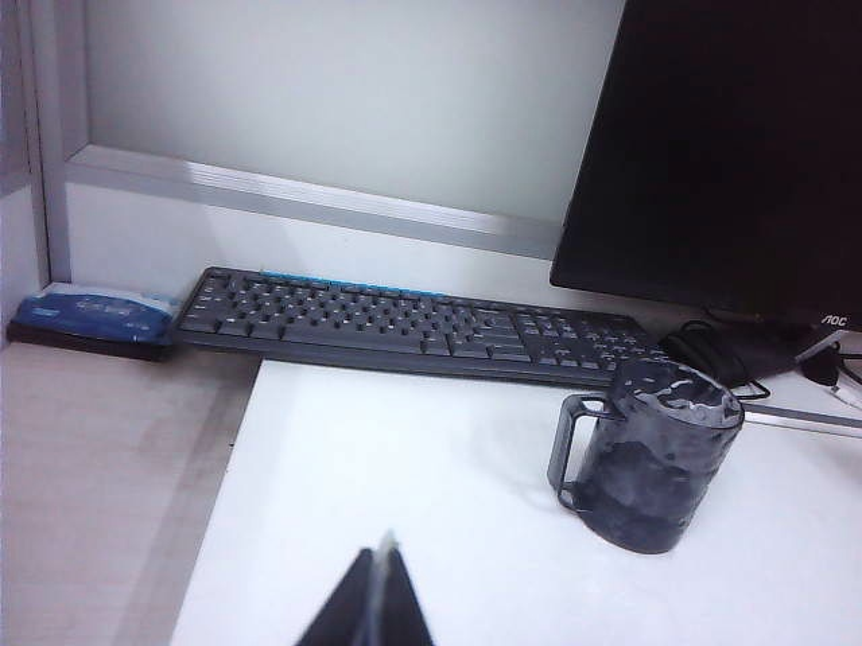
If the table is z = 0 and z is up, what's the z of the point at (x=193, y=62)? 190 millimetres
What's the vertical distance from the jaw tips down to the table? 188 millimetres
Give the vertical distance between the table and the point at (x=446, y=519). 0 millimetres
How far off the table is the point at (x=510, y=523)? 0 millimetres
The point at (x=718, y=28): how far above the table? 298 millimetres
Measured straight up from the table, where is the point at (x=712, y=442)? 86 millimetres
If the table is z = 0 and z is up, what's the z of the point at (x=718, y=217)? 163 millimetres
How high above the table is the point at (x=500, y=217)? 104 millimetres
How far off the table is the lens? 264 millimetres
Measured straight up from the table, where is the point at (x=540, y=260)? 68 millimetres
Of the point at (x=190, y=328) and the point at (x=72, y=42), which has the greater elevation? The point at (x=72, y=42)
